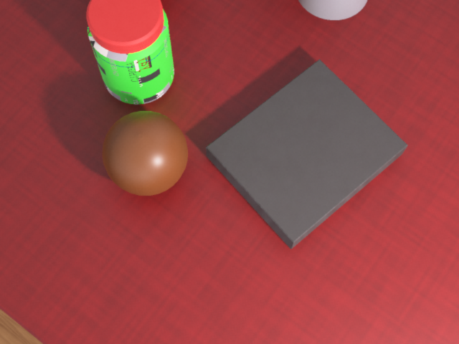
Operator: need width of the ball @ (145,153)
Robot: Looks like 0.065 m.
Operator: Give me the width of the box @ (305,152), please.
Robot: Probably around 0.128 m.
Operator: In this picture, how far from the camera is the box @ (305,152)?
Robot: I'd estimate 0.542 m.
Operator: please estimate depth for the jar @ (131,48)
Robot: I'd say 0.494 m.
